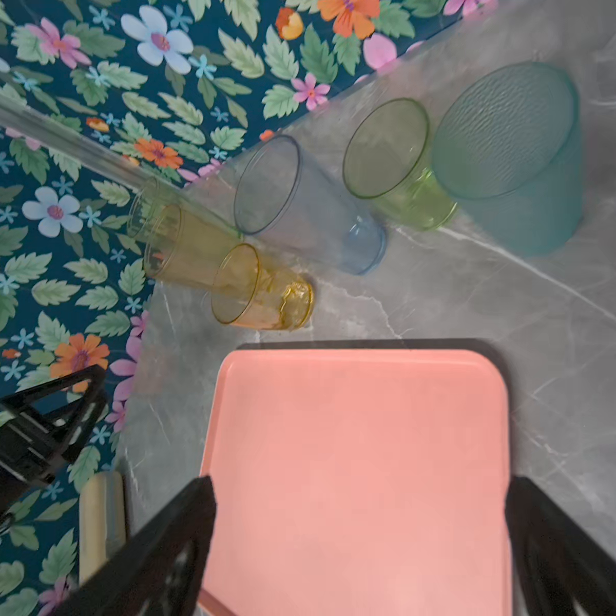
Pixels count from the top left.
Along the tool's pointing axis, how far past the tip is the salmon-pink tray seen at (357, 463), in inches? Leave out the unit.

6.4

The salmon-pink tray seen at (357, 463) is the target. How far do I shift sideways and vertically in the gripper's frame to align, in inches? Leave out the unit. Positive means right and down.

(0.1, 7.4)

